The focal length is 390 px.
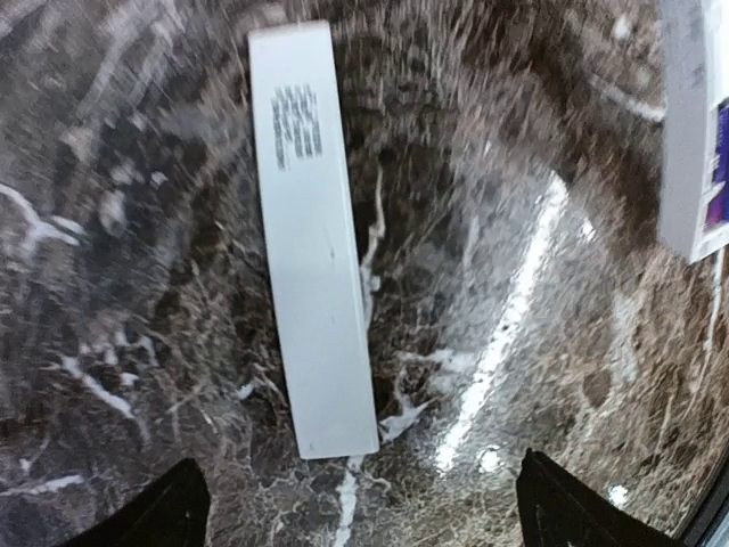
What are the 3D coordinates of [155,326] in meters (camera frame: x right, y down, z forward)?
(-0.072, 0.019, 0.128)

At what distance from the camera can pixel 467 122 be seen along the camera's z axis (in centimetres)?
12.5

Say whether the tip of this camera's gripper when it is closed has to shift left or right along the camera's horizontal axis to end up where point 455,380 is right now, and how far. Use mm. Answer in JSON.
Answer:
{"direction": "right", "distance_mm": 33}

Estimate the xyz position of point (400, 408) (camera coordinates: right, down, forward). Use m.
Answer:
(0.016, 0.047, 0.132)

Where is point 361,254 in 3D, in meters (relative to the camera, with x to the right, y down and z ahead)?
(0.002, -0.007, 0.128)

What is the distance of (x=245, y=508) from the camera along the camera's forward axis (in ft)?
0.443

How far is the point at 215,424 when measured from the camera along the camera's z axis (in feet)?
0.432

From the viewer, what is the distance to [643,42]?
12.2 cm

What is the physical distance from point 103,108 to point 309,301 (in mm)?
111

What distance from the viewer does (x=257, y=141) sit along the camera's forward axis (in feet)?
0.392

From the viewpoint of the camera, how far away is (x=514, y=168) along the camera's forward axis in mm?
126

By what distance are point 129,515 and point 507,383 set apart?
125 mm

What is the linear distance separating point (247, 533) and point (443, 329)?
118 mm

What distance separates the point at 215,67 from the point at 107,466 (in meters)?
0.169

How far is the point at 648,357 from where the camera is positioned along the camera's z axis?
13.3 cm

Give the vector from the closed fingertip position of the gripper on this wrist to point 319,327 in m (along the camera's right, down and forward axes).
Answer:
(-0.014, -0.037, 0.034)

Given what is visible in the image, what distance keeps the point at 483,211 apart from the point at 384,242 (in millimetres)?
36

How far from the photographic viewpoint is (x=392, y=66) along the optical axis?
0.402ft

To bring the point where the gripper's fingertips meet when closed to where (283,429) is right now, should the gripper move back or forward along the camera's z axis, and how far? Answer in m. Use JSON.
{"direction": "forward", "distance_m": 0.040}

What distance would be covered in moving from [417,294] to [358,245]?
2.5 cm

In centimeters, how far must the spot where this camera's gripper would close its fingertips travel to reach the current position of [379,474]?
4.7

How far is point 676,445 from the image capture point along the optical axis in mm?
137
